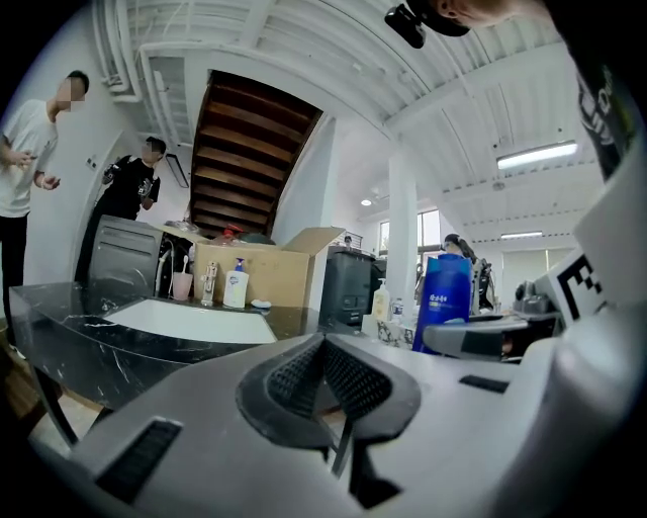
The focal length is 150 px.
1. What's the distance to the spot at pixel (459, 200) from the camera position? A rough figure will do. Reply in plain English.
I'd estimate 2.4 m.
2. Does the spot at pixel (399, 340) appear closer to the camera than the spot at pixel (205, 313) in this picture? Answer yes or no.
No
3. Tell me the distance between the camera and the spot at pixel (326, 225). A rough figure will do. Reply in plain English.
1.1 m from the camera.
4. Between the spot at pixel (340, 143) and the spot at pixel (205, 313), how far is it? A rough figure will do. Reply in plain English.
Best guess: 1.7 m.
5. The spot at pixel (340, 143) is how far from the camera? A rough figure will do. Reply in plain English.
1.3 m from the camera.
